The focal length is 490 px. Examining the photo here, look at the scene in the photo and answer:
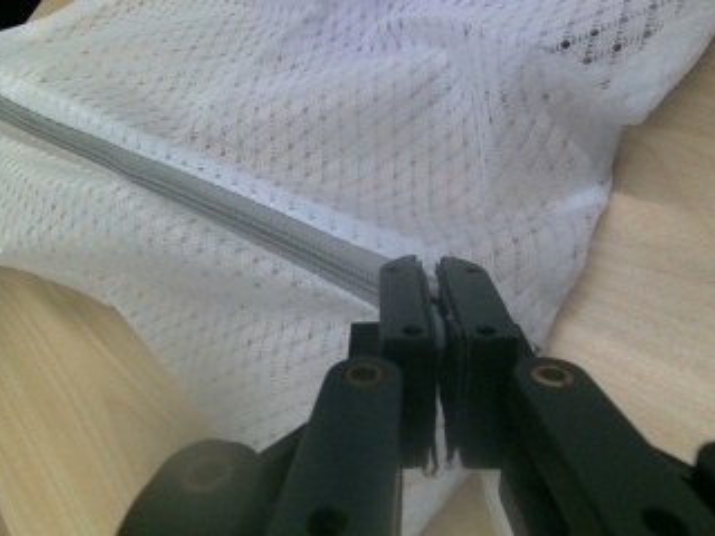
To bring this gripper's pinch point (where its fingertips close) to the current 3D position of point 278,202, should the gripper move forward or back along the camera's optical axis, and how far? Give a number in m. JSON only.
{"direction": "forward", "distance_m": 0.027}

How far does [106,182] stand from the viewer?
0.17 metres

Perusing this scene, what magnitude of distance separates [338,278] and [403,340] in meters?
0.06

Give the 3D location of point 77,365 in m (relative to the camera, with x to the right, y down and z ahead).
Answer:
(-0.134, 0.047, 0.240)

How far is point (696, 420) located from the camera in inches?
4.50

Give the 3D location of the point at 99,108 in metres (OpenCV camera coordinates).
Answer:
(-0.087, -0.054, 0.168)

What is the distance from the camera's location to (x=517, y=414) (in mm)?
65

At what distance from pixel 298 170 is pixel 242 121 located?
0.03m

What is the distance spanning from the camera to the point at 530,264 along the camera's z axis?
123 millimetres

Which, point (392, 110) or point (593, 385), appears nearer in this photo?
point (593, 385)

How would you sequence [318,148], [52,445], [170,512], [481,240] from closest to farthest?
1. [170,512]
2. [481,240]
3. [318,148]
4. [52,445]

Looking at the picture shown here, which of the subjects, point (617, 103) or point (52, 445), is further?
point (52, 445)

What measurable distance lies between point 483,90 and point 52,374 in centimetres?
23.9

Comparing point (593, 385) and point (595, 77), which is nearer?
point (593, 385)

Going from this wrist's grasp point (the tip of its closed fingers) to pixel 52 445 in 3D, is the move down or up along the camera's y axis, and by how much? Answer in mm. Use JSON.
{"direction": "down", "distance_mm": 75}

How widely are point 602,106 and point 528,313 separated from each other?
0.215ft

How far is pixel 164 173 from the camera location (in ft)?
0.50

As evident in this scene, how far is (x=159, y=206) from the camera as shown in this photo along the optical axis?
15.6cm

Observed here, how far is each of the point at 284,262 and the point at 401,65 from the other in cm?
7.6

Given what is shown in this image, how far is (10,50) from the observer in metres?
0.19

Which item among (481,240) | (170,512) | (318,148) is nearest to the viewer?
(170,512)

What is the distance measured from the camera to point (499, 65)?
0.480 feet

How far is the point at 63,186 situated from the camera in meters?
0.17

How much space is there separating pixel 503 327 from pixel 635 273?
8.0 centimetres

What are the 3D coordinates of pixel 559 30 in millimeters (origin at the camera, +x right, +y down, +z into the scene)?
(61, -71, 142)

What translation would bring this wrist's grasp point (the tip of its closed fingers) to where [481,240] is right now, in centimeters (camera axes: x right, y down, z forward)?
(1.8, -1.4, 1.7)

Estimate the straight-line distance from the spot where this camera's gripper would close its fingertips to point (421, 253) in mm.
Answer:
16
